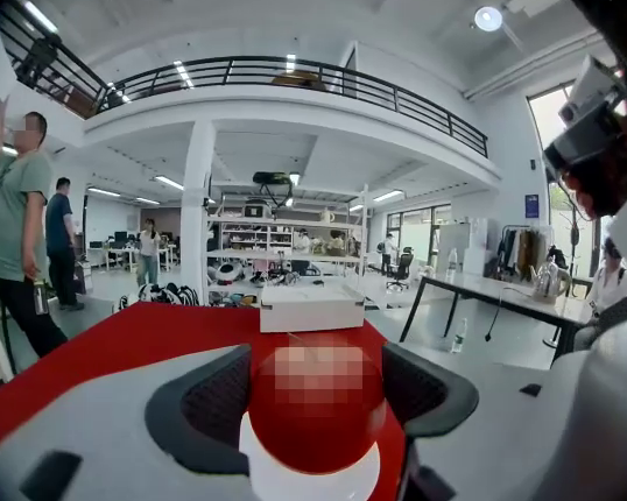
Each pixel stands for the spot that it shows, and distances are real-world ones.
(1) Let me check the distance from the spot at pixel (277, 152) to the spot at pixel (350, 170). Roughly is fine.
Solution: 1.7 m
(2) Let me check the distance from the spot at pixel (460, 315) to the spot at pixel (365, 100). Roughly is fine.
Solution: 3.7 m
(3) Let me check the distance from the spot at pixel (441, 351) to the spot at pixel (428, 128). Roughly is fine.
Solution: 3.1 m
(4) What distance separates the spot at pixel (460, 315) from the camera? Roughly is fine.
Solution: 2.1 m
